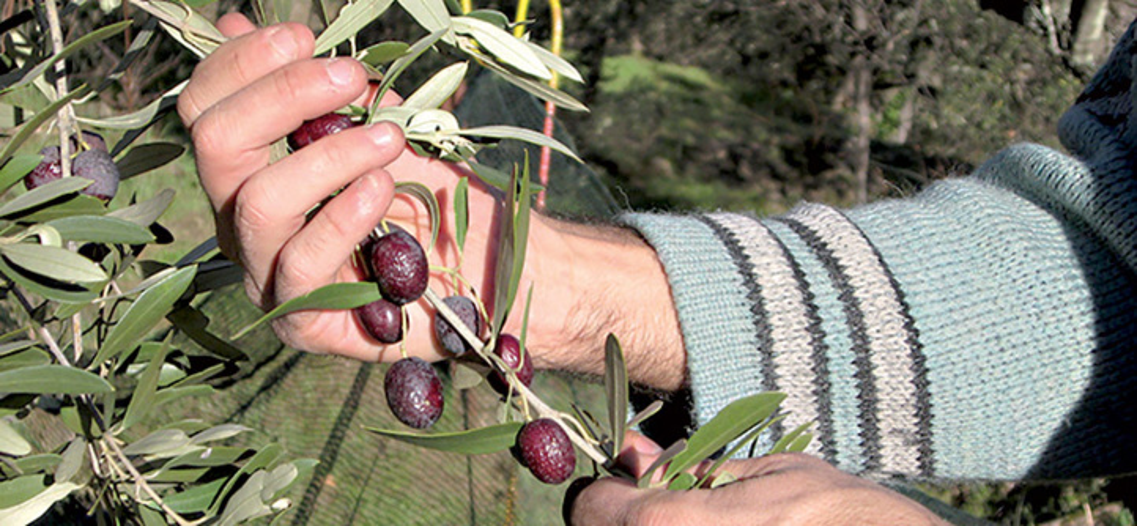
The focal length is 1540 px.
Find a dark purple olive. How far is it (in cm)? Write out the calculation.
Pixel: (399, 266)
Edges: (386, 233), (411, 300)
Apparent size = √((411 − 386)² + (300 − 233)²) = 72 px
Real size ≈ 2.3 cm
Depth = focal length × real size / apparent size = 1540 × 2.3 / 72 = 49.2 cm
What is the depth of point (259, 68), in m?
0.49
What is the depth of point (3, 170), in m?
0.47
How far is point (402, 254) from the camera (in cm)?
50.0
